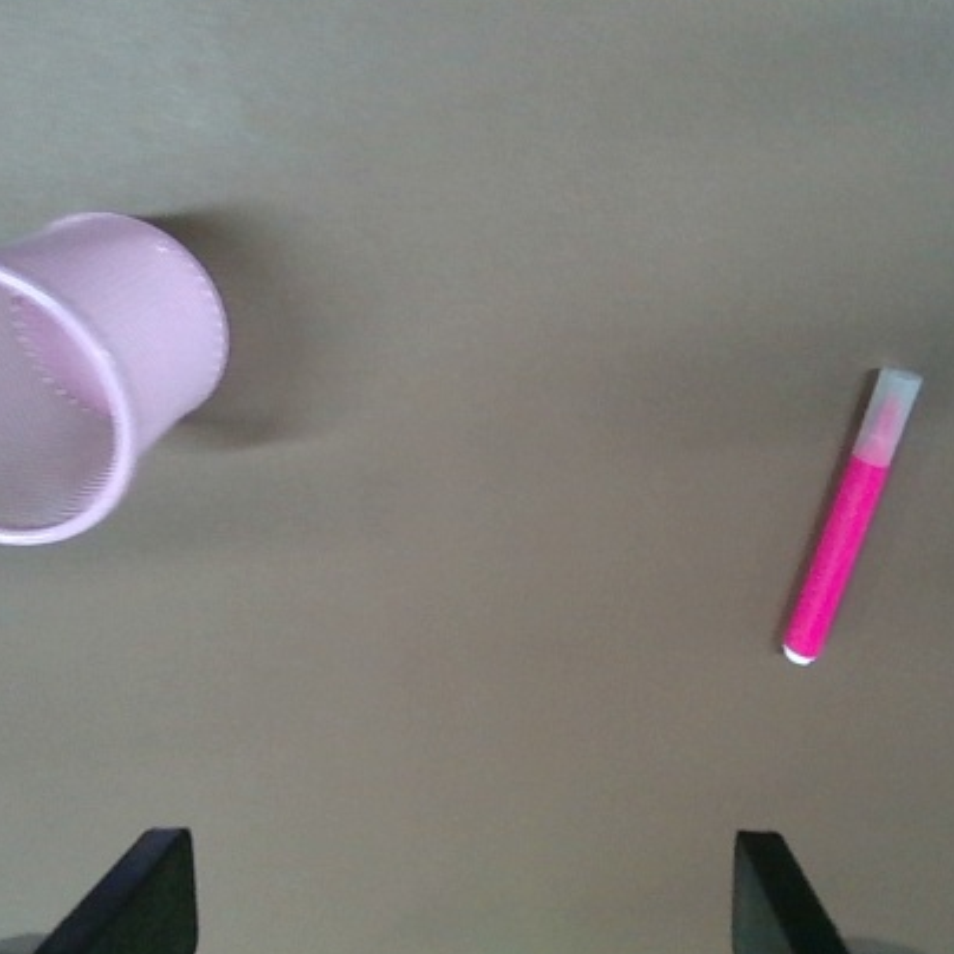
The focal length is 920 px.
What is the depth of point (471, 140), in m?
0.317
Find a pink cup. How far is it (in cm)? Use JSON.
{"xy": [8, 379], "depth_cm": 33.8}
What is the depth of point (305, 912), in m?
0.511
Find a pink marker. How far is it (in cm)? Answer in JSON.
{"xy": [846, 544], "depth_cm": 37.5}
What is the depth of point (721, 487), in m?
0.377
